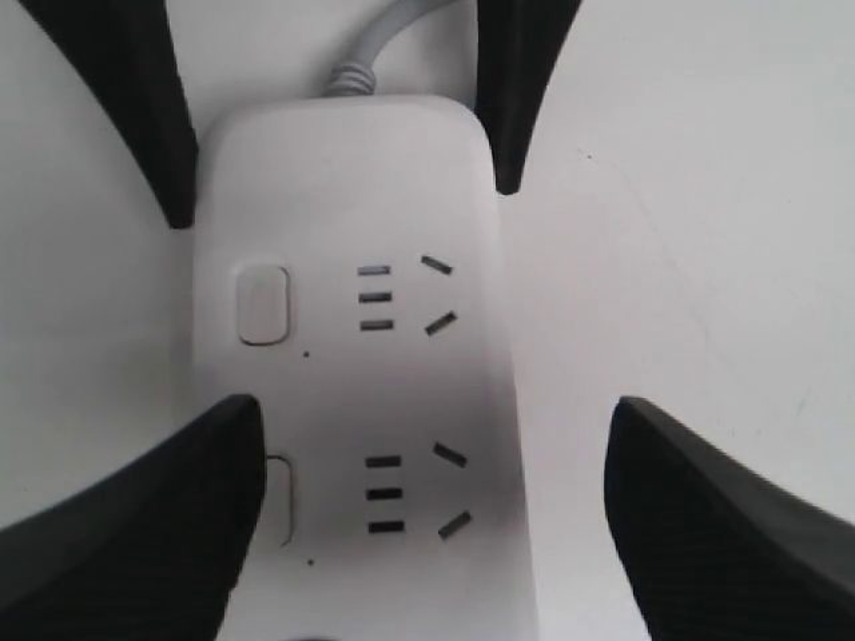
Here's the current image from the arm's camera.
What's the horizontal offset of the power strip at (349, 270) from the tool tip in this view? 1.9 centimeters to the left
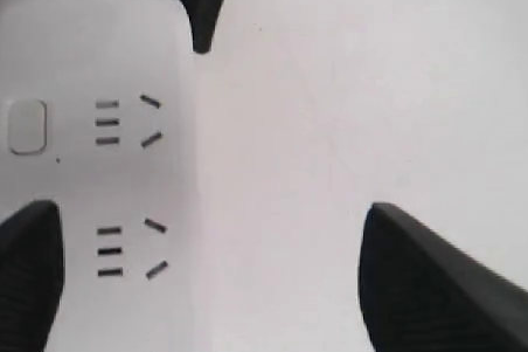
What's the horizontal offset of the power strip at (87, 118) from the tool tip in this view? 3.9 centimeters to the left
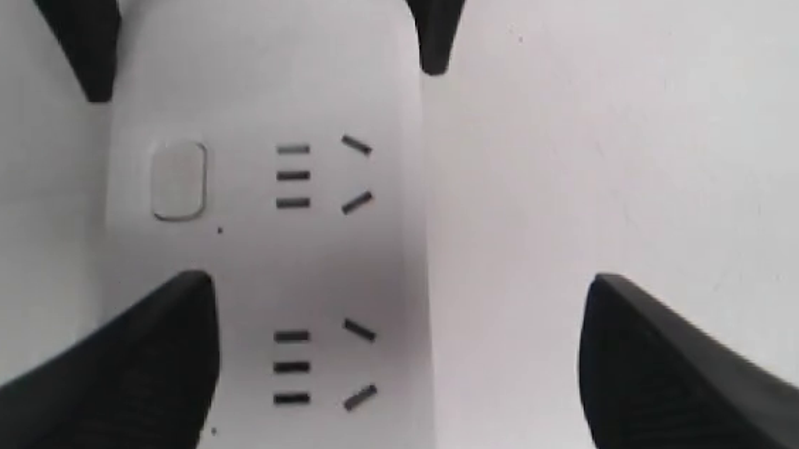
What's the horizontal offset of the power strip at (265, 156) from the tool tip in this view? 2.9 centimeters to the left
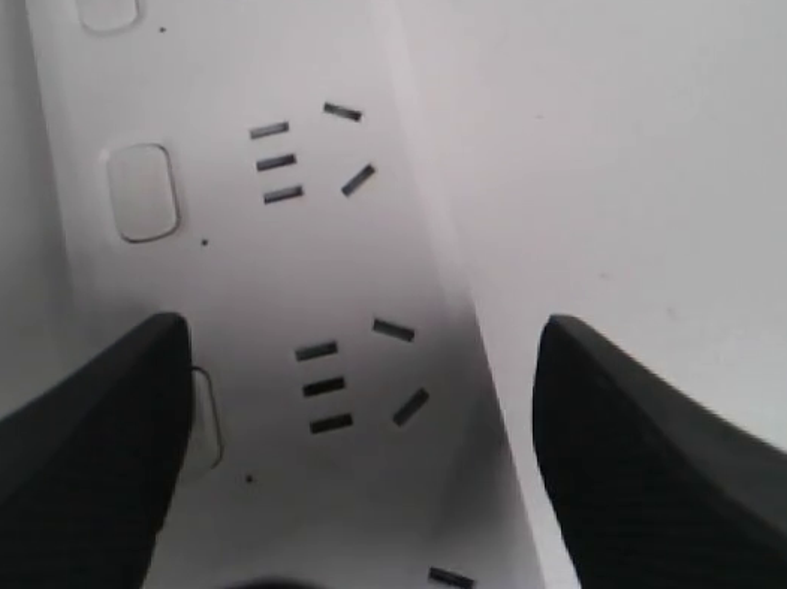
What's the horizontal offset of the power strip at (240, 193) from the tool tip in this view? 2.2 centimeters to the left
